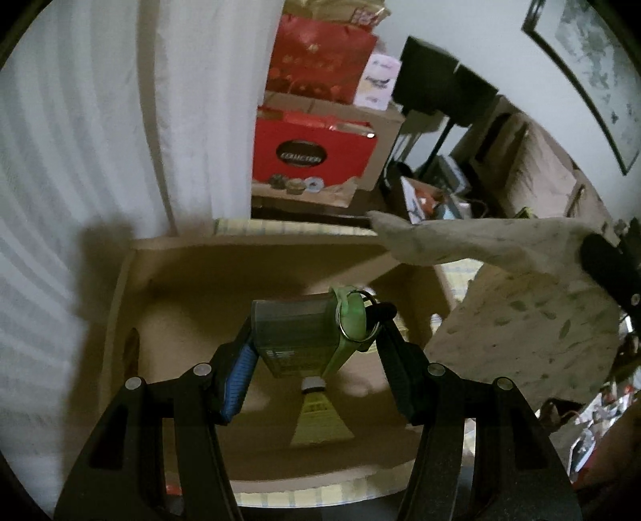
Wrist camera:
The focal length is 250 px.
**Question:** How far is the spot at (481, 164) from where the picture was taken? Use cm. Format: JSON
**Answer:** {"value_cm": 89}

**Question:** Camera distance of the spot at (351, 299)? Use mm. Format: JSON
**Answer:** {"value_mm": 88}

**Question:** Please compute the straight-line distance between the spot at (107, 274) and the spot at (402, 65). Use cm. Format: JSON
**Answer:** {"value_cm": 83}

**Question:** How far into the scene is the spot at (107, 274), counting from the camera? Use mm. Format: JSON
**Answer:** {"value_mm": 233}

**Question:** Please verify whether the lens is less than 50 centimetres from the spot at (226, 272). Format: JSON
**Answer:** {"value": true}

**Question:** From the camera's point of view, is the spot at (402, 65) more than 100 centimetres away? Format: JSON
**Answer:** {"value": false}

